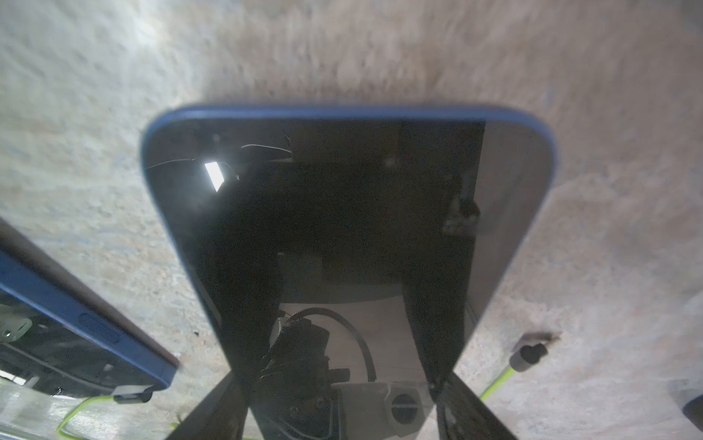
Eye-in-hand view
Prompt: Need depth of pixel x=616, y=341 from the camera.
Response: around 0.11 m

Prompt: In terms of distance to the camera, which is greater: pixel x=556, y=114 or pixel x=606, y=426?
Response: pixel x=606, y=426

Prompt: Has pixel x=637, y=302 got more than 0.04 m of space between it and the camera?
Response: yep

